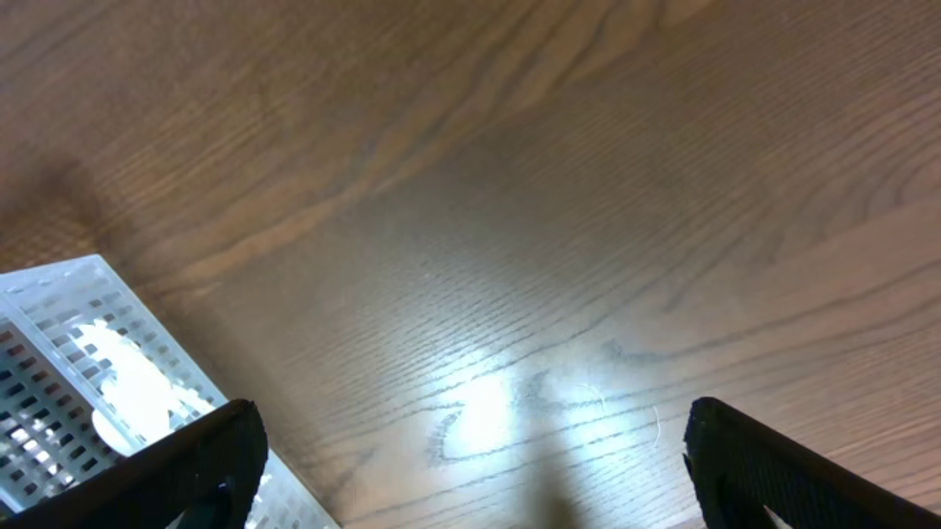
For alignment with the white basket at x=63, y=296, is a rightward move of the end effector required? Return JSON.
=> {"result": false}
